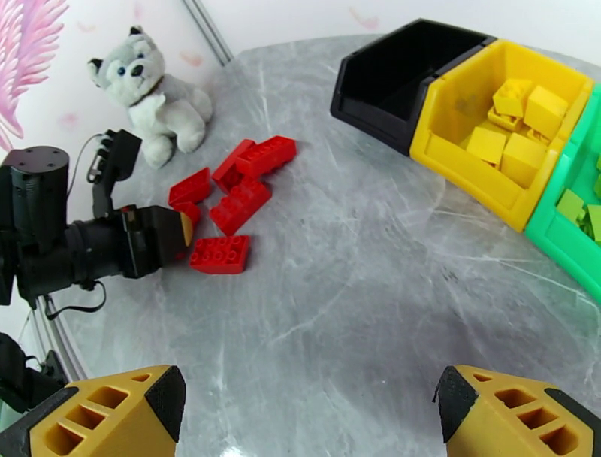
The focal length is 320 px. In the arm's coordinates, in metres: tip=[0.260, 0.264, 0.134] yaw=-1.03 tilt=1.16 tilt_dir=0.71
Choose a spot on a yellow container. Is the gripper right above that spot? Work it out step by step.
Yellow container: pixel (457, 104)
Spot straight below the gripper: (378, 409)
Error right in the image ≈ 0.115 m
Error up in the image ≈ 0.221 m
Image right, in the arm's axes = (cos(yaw), sin(yaw)) = (cos(-1.03), sin(-1.03)) = (0.515, -0.857)
Image up, in the arm's axes = (-sin(yaw), cos(yaw)) = (0.857, 0.515)
Move = error right × image right + error up × image up = 0.115 × (0.515, -0.857) + 0.221 × (0.857, 0.515) = (0.249, 0.015) m
Goal = tip + move = (0.260, 0.264) + (0.249, 0.015) = (0.509, 0.279) m
Distance to move = √(0.249² + 0.015²) = 0.249 m
Lined up (within 0.02 m)? 0.249 ≥ 0.02, so no
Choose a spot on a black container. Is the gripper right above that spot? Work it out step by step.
Black container: pixel (385, 78)
Spot straight below the gripper: (378, 409)
Error right in the image ≈ 0.063 m
Error up in the image ≈ 0.333 m
Image right, in the arm's axes = (cos(yaw), sin(yaw)) = (cos(-1.03), sin(-1.03)) = (0.515, -0.857)
Image up, in the arm's axes = (-sin(yaw), cos(yaw)) = (0.857, 0.515)
Move = error right × image right + error up × image up = 0.063 × (0.515, -0.857) + 0.333 × (0.857, 0.515) = (0.318, 0.118) m
Goal = tip + move = (0.260, 0.264) + (0.318, 0.118) = (0.578, 0.382) m
Distance to move = √(0.318² + 0.118²) = 0.339 m
Lined up (within 0.02 m)? 0.339 ≥ 0.02, so no
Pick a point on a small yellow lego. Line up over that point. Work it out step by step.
Small yellow lego: pixel (545, 108)
Spot straight below the gripper: (378, 409)
Error right in the image ≈ 0.196 m
Error up in the image ≈ 0.189 m
Image right, in the arm's axes = (cos(yaw), sin(yaw)) = (cos(-1.03), sin(-1.03)) = (0.515, -0.857)
Image up, in the arm's axes = (-sin(yaw), cos(yaw)) = (0.857, 0.515)
Move = error right × image right + error up × image up = 0.196 × (0.515, -0.857) + 0.189 × (0.857, 0.515) = (0.263, -0.071) m
Goal = tip + move = (0.260, 0.264) + (0.263, -0.071) = (0.523, 0.193) m
Distance to move = √(0.263² + (-0.071)²) = 0.272 m
Lined up already (within 0.02 m)? 0.272 ≥ 0.02, so no
